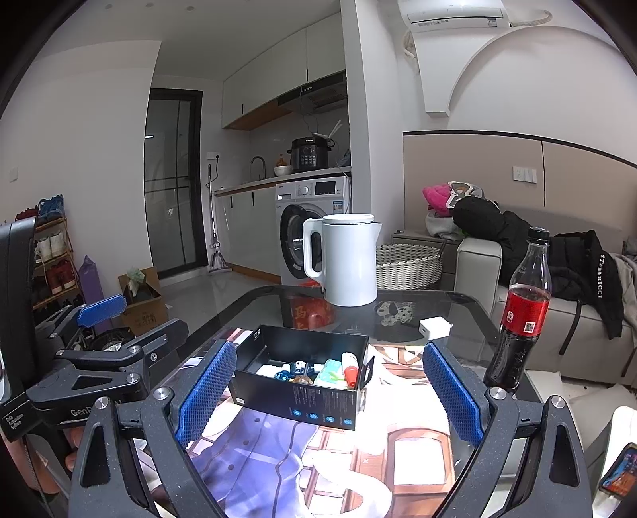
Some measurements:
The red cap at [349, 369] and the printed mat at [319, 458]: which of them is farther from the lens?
The red cap, it's more distant.

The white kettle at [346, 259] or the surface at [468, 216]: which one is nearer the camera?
Looks like the white kettle at [346, 259].

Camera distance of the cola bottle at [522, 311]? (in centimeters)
The cola bottle at [522, 311] sits about 22.5 centimeters away.

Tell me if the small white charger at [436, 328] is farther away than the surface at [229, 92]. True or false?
false

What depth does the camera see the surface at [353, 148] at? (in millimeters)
Looks like 1252 millimeters.

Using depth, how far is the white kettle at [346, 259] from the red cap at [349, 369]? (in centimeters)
It's about 33.0 centimeters.

